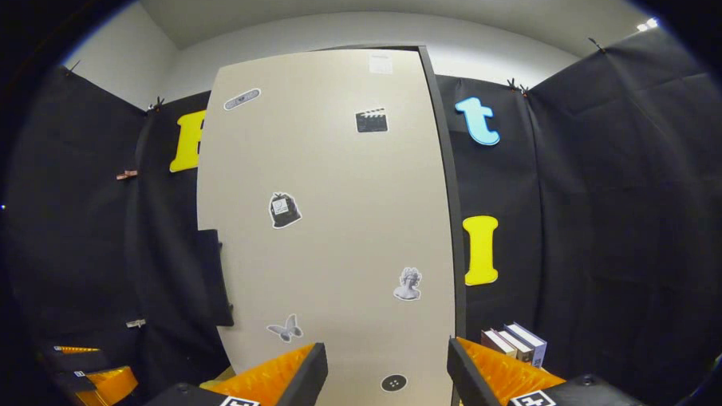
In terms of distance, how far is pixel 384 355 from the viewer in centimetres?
30.0

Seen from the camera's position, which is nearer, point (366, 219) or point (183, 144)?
point (366, 219)

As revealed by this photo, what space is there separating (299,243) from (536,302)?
3.484 feet

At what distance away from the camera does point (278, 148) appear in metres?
0.34

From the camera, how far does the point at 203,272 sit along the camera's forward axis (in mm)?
300

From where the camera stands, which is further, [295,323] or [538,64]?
[538,64]

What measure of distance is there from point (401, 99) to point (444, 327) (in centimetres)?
38.8

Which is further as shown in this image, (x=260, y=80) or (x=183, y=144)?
(x=183, y=144)

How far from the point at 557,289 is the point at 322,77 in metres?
1.11

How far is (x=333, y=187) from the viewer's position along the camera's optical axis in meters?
0.33

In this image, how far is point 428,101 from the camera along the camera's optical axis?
357 mm

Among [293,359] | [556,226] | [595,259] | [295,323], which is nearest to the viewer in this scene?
[293,359]

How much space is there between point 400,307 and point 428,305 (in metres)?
0.04

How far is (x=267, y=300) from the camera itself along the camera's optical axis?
308mm

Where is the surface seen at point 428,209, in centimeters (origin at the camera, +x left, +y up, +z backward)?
(-9.1, -0.9, -33.3)

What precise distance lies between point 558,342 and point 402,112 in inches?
44.01

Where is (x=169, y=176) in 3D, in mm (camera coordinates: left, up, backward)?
(750, 143, -788)

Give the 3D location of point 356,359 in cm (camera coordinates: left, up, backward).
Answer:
(1.1, -24.9, -29.8)

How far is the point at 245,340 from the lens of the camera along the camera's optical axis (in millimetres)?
298

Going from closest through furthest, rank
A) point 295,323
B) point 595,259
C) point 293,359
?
point 293,359 < point 295,323 < point 595,259

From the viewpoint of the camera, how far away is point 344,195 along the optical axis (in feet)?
1.08

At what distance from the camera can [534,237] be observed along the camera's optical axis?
2.855ft

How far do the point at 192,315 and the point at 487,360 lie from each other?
98.4 cm
